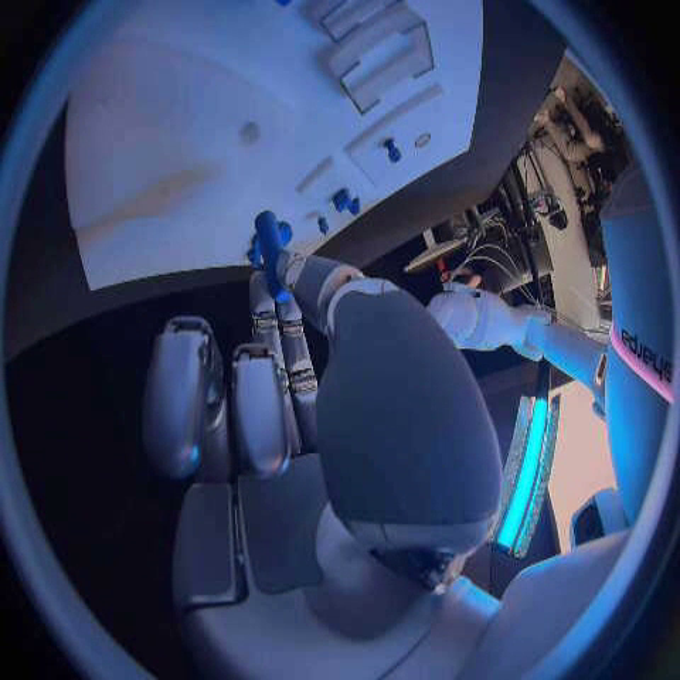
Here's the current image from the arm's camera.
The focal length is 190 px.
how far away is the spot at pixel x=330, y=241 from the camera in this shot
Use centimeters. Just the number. 38.7
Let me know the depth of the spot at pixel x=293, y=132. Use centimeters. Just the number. 12.2
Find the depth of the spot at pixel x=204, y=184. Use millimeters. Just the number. 121
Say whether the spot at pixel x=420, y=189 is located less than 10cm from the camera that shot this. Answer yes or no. no
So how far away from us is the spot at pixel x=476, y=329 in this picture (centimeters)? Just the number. 33.3
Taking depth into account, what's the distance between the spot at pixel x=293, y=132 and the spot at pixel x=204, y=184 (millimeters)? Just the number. 84
